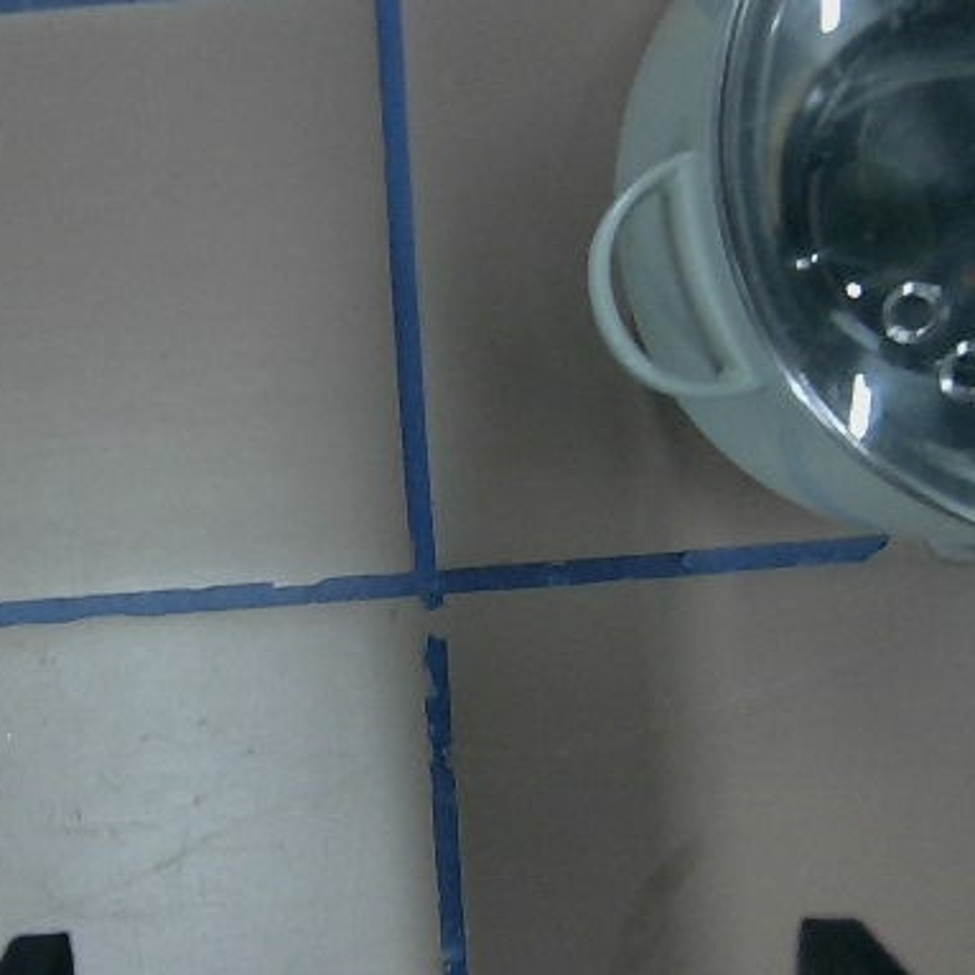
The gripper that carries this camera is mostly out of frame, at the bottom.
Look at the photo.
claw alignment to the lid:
19.2cm to the right and 17.9cm up
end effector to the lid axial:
26.3cm
